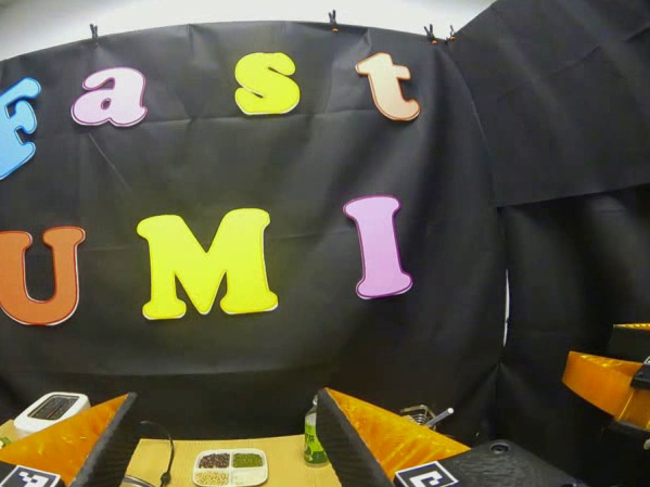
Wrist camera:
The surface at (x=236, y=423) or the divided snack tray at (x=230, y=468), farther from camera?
The surface at (x=236, y=423)
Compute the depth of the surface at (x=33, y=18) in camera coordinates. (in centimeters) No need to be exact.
72 centimeters
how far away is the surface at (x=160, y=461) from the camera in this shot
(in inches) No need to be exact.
21 inches
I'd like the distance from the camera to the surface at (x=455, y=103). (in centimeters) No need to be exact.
97 centimeters
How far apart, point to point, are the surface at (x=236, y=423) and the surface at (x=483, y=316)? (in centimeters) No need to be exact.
76 centimeters
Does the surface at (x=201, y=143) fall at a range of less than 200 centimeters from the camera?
Yep
